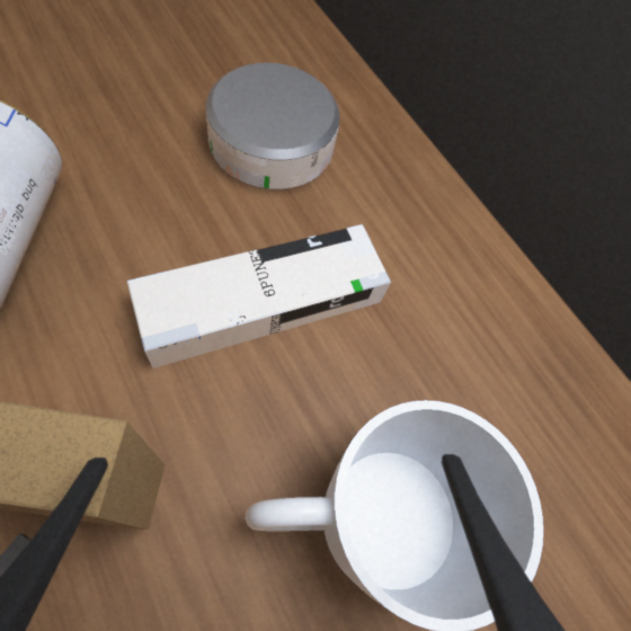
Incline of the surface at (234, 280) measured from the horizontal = 0°
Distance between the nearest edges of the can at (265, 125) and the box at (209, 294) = 5 centimetres
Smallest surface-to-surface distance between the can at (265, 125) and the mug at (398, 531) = 17 centimetres
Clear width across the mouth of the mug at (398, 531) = 7 centimetres
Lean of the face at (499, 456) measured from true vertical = 3°
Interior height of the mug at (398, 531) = 7 centimetres
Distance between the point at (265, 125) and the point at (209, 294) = 12 centimetres
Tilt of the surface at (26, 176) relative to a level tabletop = 69°
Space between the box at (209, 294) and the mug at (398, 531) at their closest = 7 centimetres
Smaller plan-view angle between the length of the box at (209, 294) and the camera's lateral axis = 21°
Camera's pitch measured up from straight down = 27°
